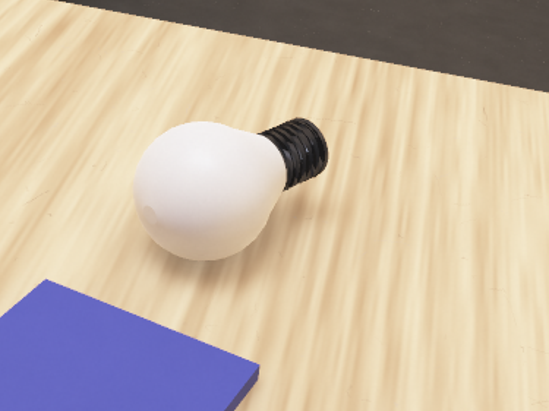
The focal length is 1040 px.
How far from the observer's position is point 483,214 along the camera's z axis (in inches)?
11.79

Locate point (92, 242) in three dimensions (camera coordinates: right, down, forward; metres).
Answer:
(-0.046, 0.009, 0.270)

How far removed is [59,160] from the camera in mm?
299

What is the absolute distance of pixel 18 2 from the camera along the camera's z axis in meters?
0.380

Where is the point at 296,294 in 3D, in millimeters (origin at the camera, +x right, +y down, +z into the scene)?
(5, 22, 260)

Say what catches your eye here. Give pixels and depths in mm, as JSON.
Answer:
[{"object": "tile", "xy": [78, 404], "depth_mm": 216}, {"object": "bulb", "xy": [220, 183], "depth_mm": 246}]

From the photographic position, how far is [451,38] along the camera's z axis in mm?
1921

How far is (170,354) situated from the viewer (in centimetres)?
23.1

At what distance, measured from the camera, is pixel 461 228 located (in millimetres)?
292

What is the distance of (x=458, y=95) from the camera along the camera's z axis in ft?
1.181

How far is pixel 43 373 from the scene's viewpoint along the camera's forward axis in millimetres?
222
